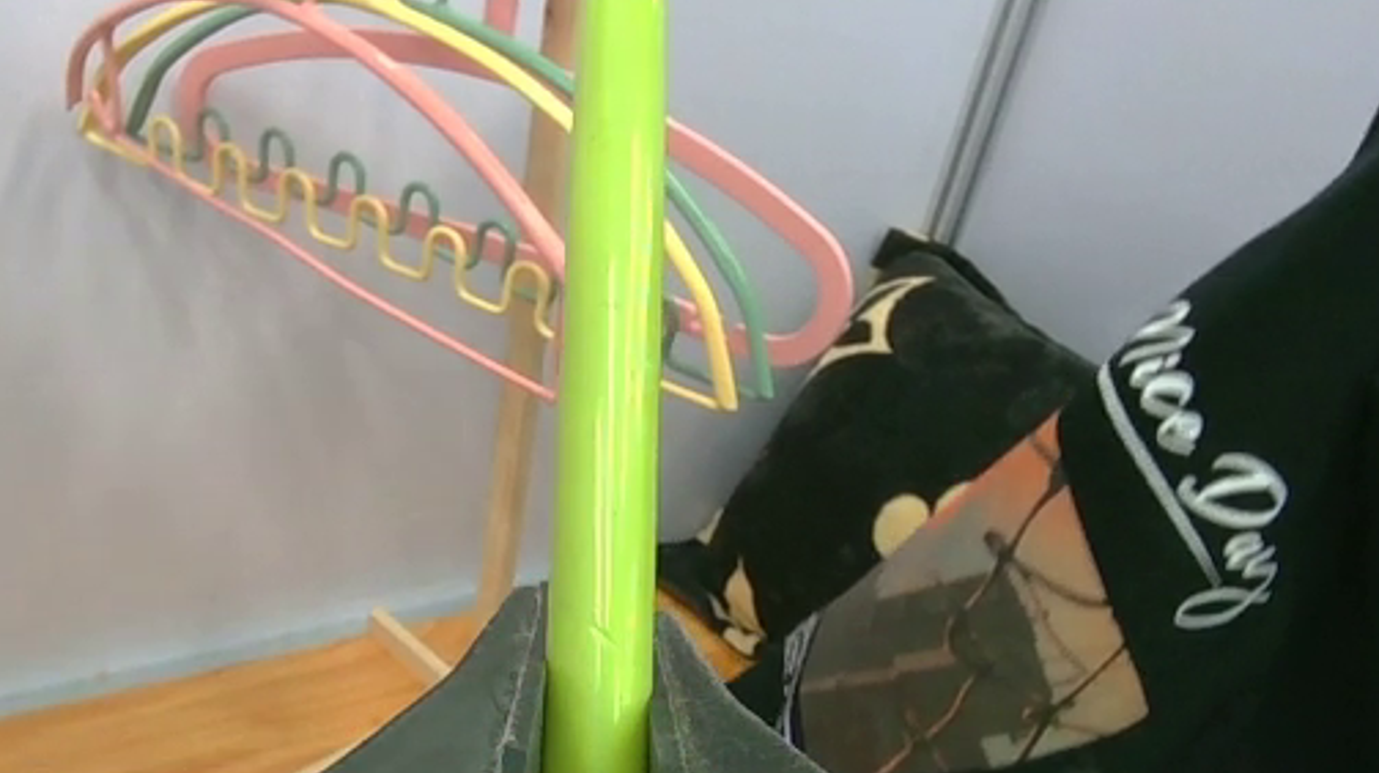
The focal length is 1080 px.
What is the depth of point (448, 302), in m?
0.81
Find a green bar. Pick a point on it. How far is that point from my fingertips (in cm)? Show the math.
Where the fingertips would meet: at (597, 628), depth ≈ 14.9 cm
Green bar: at (607, 404), depth ≈ 11.7 cm
Ahead = object depth - fingertip depth = 11.7 - 14.9 = -3.2 cm
Right of the fingertips ≈ 0.1 cm
Down from the fingertips ≈ -2.8 cm
Distance = sqrt(ahead^2 + right^2 + down^2) = sqrt((-3.2)^2 + 0.1^2 + (-2.8)^2) = 4.3 cm
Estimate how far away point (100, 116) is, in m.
0.59
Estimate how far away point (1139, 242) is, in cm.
89.1
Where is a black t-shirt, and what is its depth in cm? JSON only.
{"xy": [1185, 596], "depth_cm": 30.3}
